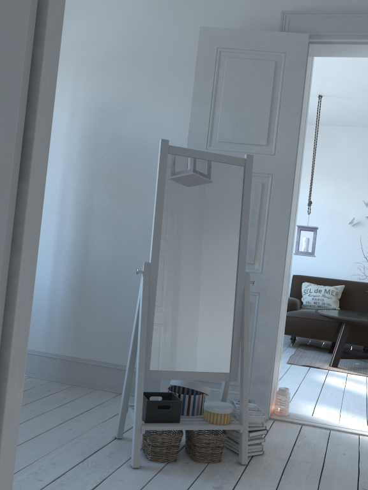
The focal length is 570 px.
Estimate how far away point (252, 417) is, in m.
2.84
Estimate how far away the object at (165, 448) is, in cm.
269.2
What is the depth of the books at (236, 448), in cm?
286.2
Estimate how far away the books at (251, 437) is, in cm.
285.8
